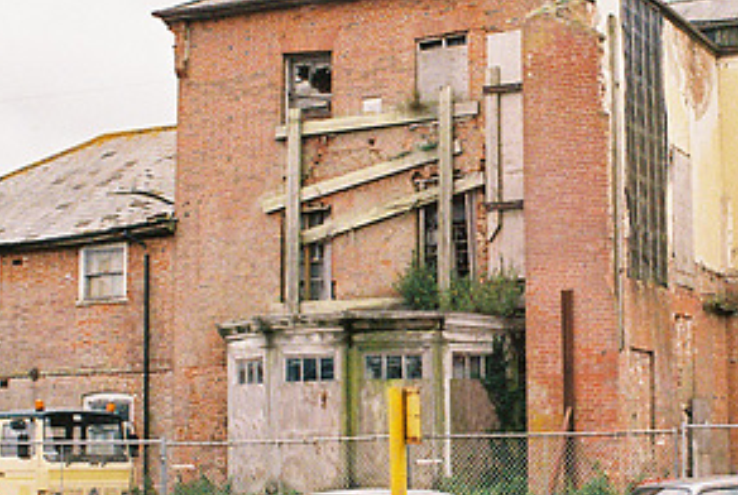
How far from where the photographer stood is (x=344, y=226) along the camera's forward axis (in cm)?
2716

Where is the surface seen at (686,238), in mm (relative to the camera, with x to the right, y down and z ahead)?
(6285, -184, 27495)

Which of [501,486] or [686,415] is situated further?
[686,415]

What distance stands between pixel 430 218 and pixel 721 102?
26.0 ft

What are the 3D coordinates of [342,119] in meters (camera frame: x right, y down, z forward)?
(-0.49, -2.46, 27.44)

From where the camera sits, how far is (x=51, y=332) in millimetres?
31595

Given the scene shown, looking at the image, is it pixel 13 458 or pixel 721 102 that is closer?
pixel 13 458

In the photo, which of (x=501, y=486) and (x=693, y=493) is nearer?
(x=693, y=493)

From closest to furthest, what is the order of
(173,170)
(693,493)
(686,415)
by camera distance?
(693,493)
(686,415)
(173,170)

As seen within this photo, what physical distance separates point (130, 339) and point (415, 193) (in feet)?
25.5

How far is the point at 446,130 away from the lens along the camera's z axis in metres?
26.1

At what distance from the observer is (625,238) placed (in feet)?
79.6

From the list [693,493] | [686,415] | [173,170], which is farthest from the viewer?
[173,170]

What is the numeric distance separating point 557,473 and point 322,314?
5.07 m

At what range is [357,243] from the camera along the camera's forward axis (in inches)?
1066

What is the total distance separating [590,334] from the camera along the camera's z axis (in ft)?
77.7

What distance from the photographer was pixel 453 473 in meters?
23.2

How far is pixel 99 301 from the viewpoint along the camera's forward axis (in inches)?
1219

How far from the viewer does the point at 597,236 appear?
78.0 ft

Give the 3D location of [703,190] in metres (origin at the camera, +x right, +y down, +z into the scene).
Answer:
(6.93, -1.19, 28.69)

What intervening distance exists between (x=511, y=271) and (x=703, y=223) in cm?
550

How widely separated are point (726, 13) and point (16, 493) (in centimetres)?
2576

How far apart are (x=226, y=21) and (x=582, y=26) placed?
7.99 metres
